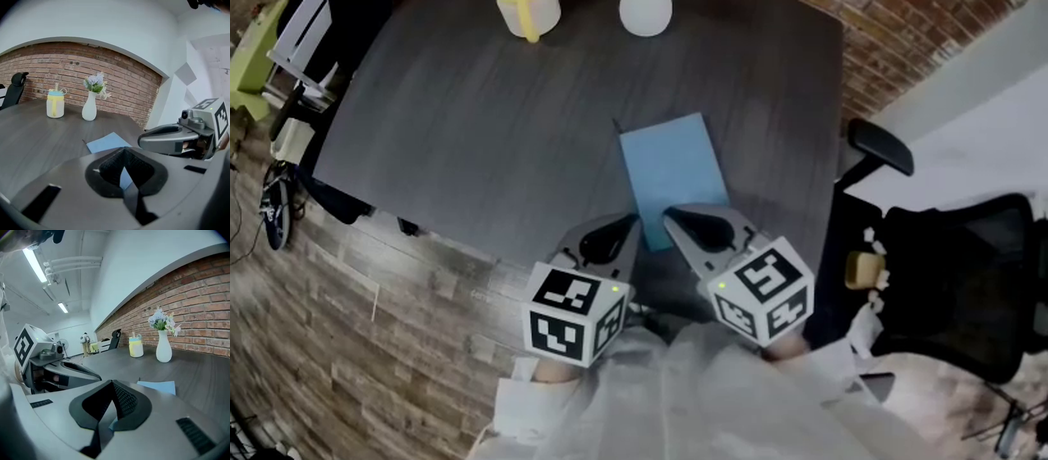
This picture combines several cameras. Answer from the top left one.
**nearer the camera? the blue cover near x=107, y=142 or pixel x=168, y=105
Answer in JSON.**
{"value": "blue cover near x=107, y=142"}

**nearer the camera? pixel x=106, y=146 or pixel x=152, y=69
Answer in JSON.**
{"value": "pixel x=106, y=146"}

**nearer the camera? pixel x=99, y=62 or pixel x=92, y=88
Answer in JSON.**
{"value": "pixel x=92, y=88"}

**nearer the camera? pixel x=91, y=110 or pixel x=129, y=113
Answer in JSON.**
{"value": "pixel x=91, y=110"}

